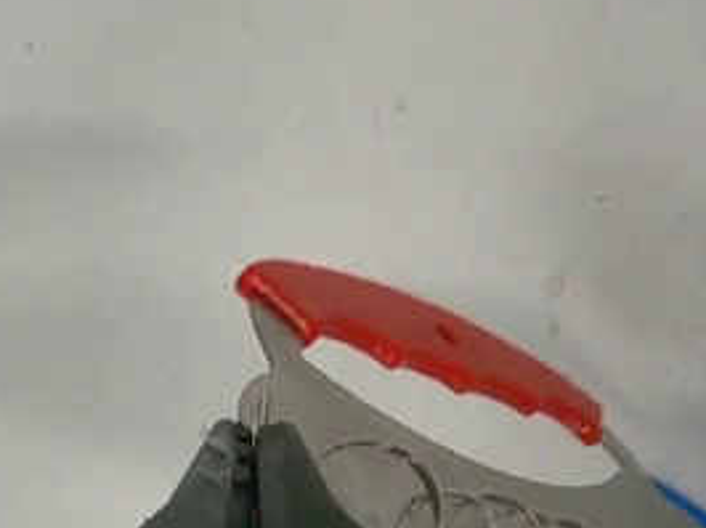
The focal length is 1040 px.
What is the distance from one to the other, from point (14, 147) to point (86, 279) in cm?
7.9

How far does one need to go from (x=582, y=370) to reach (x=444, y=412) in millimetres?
46

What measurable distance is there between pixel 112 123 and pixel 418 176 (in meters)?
0.146

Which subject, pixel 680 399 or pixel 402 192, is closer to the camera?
pixel 680 399

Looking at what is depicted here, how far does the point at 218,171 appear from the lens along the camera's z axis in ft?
1.285

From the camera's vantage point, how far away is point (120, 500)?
15.65 inches

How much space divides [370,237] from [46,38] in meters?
0.194

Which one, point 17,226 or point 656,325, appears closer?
point 656,325

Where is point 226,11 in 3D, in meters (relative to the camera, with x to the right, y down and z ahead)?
(-0.049, -0.096, 0.399)

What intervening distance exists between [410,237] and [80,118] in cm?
17.0

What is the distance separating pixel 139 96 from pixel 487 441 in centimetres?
20.2

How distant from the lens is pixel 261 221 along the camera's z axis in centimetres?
37.8

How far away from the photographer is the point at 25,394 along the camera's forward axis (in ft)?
1.421

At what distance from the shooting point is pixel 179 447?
15.17 inches

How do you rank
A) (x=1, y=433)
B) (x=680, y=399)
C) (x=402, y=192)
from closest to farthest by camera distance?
(x=680, y=399), (x=402, y=192), (x=1, y=433)

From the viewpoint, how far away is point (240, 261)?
38.1 cm

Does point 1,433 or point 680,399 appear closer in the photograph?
point 680,399

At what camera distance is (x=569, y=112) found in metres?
0.323

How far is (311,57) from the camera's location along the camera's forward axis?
0.376 metres

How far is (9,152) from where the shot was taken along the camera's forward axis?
456 millimetres

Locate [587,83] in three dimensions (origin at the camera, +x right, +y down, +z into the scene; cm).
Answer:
(7.0, -5.4, 32.1)

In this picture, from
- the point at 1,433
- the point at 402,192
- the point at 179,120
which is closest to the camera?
the point at 402,192

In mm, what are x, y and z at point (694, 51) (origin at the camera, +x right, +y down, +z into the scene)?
(96, -60, 306)
